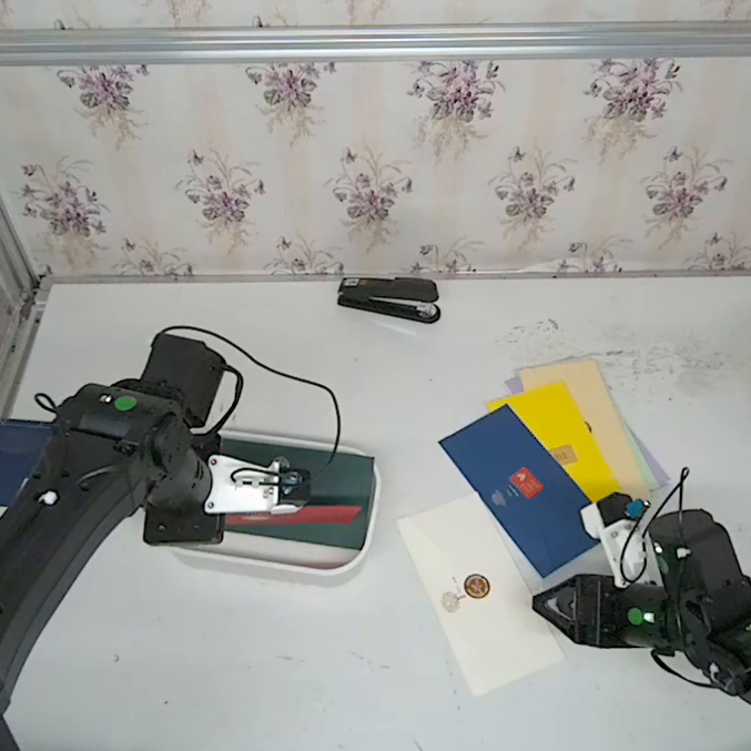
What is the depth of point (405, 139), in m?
1.100
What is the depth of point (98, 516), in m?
0.527
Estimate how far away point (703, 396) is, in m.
1.104
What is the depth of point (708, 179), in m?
1.169
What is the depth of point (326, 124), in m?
1.081
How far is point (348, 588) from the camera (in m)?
0.918
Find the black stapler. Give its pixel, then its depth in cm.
(407, 297), 118.3 cm
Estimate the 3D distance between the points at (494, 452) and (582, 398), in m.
0.148
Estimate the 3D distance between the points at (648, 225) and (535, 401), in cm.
35.2
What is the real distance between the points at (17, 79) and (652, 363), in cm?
91.8
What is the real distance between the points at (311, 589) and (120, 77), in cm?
67.3
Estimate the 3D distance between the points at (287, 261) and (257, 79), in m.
0.299
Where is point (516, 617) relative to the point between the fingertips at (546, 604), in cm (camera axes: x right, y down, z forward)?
-2.6, 2.7, 3.9
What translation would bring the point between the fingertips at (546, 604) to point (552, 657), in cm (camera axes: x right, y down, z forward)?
1.0, 6.2, 1.5
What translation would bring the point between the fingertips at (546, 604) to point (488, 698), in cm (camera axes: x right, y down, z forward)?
-6.4, 9.2, -1.8
